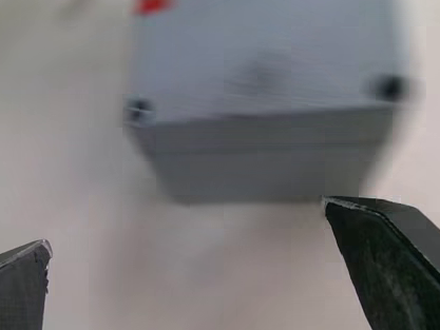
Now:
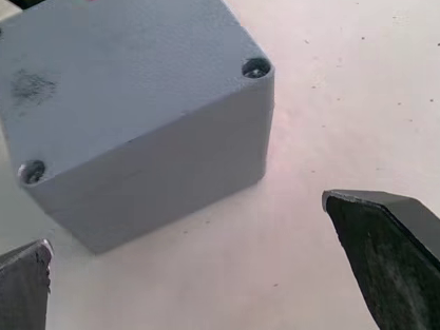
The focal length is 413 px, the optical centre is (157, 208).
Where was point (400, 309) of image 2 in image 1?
on the gripper
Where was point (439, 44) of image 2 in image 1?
out of view
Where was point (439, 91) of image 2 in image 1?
out of view
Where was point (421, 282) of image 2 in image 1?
on the gripper
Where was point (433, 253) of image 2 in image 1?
on the gripper
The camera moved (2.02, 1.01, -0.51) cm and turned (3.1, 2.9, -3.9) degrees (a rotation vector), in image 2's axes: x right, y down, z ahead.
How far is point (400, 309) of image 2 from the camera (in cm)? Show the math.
Same point in image 1: it moves with the camera, so can't triangulate
Estimated depth ≈ 7.4 cm
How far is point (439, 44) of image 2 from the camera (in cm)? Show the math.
Same point in image 1: out of view, so can't triangulate
Estimated depth ≈ 17.6 cm
